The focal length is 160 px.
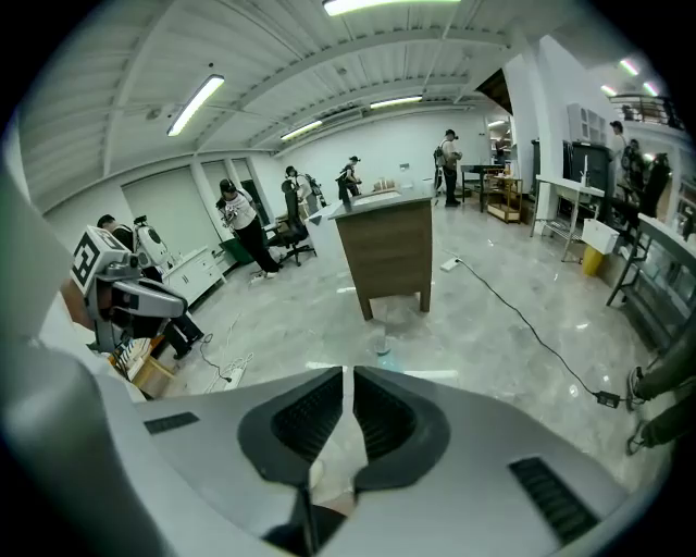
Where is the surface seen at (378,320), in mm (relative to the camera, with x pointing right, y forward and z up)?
(220, 1140, -253)

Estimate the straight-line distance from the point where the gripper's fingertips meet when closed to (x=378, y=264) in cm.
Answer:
82.7

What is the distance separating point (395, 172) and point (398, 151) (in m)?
0.563

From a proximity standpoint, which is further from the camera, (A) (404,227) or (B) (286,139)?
(B) (286,139)

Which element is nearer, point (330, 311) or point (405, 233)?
point (405, 233)

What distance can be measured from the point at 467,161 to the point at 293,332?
5.551 m

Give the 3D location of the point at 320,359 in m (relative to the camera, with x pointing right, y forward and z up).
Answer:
(-0.178, 1.000, -0.482)

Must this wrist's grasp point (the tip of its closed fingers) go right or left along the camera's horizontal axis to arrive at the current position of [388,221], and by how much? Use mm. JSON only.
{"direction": "right", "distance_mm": 203}

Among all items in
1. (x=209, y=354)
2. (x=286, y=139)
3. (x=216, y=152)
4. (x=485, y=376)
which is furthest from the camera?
(x=286, y=139)

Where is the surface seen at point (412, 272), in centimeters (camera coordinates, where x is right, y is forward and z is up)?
(37.0, 90.3, 7.0)

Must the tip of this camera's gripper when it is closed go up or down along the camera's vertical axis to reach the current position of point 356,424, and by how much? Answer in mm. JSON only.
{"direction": "down", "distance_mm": 610}

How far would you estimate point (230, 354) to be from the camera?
1217 millimetres

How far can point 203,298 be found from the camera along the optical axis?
8.206ft

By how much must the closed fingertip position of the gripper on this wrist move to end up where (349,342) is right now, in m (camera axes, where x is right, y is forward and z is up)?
(0.018, 0.952, -0.329)

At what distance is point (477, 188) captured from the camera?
265.9 centimetres

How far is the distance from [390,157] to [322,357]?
16.031 feet

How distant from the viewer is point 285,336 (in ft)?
4.099

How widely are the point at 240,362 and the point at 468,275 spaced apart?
2.021 meters

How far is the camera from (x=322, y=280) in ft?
5.969

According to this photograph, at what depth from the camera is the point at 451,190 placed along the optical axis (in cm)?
277.4

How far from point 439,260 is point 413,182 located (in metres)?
3.652

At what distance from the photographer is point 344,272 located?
1.829 meters

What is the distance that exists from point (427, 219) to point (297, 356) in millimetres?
1151

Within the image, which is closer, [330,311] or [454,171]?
[330,311]

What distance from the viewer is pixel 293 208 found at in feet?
6.895

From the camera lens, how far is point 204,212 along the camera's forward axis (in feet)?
8.737

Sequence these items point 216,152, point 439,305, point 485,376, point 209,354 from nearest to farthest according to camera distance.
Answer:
1. point 485,376
2. point 439,305
3. point 209,354
4. point 216,152
